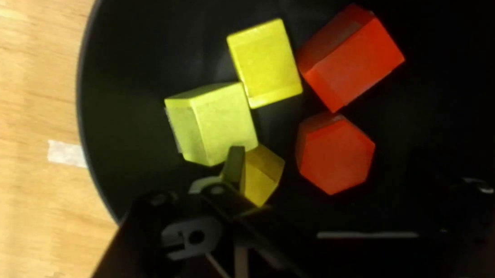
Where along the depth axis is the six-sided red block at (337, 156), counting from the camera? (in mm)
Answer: That's 167 millimeters.
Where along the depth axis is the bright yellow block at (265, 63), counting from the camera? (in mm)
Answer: That's 161 millimeters.
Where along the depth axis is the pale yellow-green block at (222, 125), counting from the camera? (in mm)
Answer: That's 161 millimeters.
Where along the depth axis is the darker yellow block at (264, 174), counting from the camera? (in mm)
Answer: That's 168 millimeters.
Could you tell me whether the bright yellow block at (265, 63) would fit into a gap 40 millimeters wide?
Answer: yes
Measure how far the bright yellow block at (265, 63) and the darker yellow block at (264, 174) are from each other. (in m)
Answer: Roughly 0.056 meters in a straight line.
